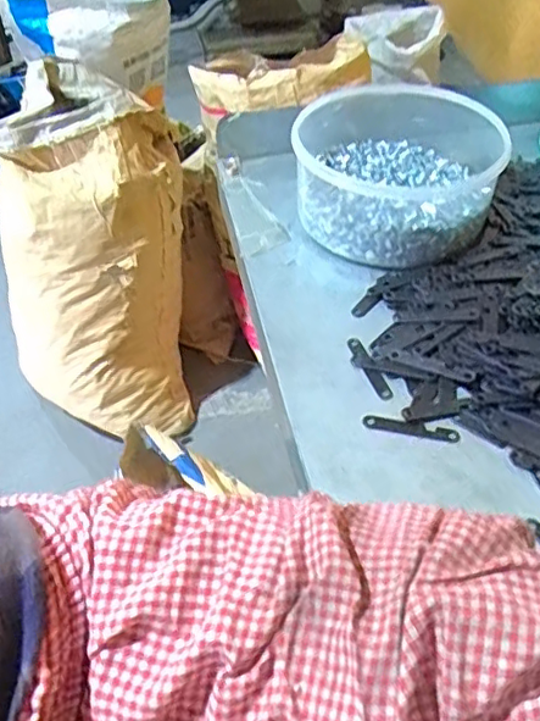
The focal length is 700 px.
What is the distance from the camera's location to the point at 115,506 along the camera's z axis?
0.284m

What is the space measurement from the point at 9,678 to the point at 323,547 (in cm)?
11.7

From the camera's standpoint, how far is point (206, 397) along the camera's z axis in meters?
1.509

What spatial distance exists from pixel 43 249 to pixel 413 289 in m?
0.852

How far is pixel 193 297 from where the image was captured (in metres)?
1.608

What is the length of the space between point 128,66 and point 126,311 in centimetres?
57.2

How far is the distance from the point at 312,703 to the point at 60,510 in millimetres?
122

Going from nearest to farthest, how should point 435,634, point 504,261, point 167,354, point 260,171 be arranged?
1. point 435,634
2. point 504,261
3. point 260,171
4. point 167,354

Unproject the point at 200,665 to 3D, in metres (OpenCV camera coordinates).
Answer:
(-0.024, 0.107, 0.245)

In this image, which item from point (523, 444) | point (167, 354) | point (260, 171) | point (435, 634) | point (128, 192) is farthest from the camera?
point (167, 354)

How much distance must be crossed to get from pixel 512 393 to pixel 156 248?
3.152 feet

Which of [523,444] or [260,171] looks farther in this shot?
[260,171]

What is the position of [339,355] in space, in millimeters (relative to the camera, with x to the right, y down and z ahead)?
(43, -3, 430)

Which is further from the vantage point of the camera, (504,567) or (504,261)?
(504,261)

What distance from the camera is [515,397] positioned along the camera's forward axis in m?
0.395

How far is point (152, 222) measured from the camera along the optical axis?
3.976 feet

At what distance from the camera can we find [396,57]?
2086mm

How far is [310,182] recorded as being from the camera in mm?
508

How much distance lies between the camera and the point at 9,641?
0.773 feet

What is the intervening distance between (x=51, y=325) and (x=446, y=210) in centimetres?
93.7

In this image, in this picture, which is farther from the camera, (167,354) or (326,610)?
(167,354)

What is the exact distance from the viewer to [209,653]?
0.243m

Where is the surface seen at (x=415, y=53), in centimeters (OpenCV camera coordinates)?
(42.2, -89.5, 203.5)
